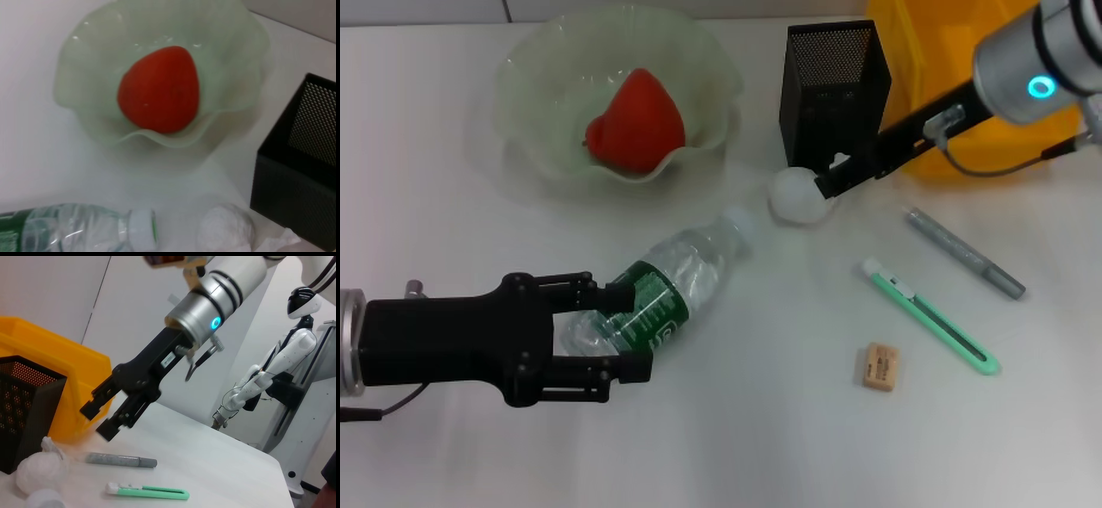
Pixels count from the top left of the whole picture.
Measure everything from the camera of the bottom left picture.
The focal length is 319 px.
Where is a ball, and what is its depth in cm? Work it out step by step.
Position in the image: (38, 472)
Edges: (28, 457), (59, 486)
Size in pixels = √((59 − 28)² + (486 − 457)²) = 42 px
True size ≈ 4.8 cm
Distance from the camera = focal length × true size ÷ size in pixels = 319 × 4.8 ÷ 42 = 36.5 cm
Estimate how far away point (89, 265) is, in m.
0.76
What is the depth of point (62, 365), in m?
0.42
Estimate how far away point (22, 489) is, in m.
0.34
